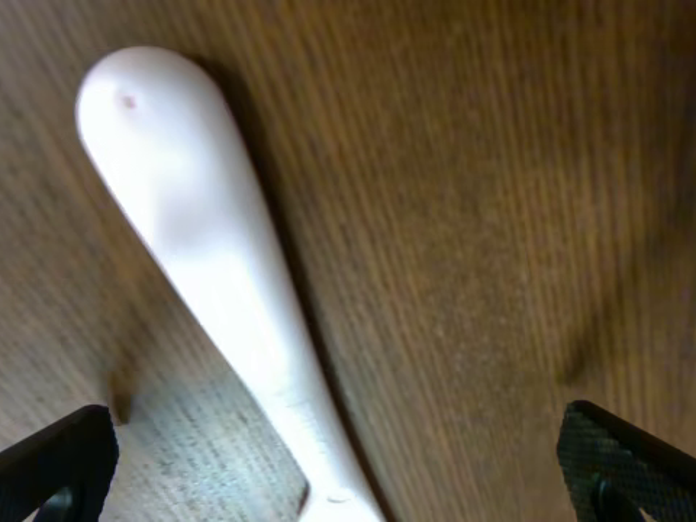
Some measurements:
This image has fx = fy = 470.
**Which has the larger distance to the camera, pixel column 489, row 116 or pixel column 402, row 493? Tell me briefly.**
I think pixel column 402, row 493.

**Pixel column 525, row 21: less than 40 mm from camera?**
no

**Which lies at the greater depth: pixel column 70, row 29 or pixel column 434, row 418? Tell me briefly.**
The more distant is pixel column 434, row 418.

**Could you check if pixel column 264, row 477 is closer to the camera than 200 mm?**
yes

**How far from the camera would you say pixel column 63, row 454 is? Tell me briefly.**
The depth is 77 mm.

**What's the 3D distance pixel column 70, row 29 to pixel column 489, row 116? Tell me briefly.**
Looks like 66 mm.

